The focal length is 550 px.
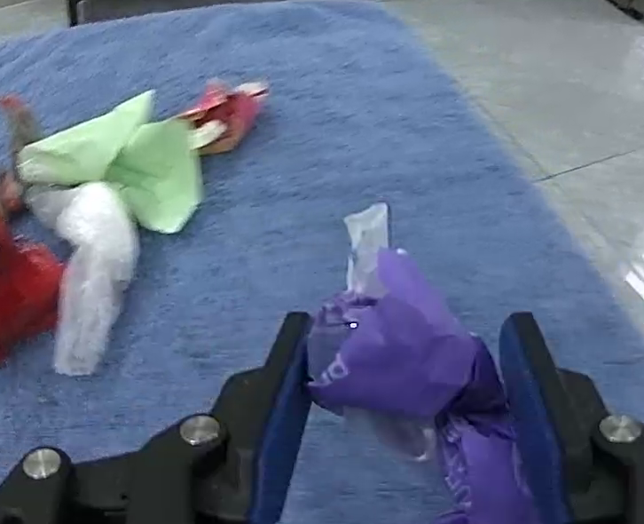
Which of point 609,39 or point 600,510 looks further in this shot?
point 609,39

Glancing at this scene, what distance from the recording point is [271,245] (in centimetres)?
26.4

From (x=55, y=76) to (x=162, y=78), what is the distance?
0.08 meters

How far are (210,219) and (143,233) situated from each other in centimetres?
3.5

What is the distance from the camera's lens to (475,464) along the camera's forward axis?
0.10 metres

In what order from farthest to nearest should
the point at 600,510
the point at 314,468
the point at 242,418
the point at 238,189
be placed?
the point at 238,189 > the point at 314,468 > the point at 242,418 > the point at 600,510

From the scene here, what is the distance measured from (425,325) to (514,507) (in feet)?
0.14

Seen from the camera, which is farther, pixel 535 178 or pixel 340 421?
pixel 535 178

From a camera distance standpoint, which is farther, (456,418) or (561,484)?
(456,418)

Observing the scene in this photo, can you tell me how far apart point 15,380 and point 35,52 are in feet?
0.86

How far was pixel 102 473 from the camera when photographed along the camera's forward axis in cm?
7.9

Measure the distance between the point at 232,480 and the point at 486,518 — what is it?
2.19 inches

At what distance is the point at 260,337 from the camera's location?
233 mm

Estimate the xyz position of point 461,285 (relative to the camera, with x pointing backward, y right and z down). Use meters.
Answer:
(-0.253, 0.066, 0.012)

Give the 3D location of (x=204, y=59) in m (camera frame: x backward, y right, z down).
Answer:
(-0.355, -0.086, -0.137)

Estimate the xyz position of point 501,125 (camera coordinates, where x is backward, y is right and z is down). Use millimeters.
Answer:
(-1105, 386, -292)

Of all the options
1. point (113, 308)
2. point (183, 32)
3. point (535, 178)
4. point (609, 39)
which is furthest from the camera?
point (609, 39)

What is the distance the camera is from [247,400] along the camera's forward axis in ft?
0.30

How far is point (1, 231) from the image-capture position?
193 millimetres

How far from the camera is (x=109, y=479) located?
0.08m

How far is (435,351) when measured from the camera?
0.325 ft

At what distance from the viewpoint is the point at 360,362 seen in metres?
0.10

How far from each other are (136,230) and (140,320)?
0.05 meters
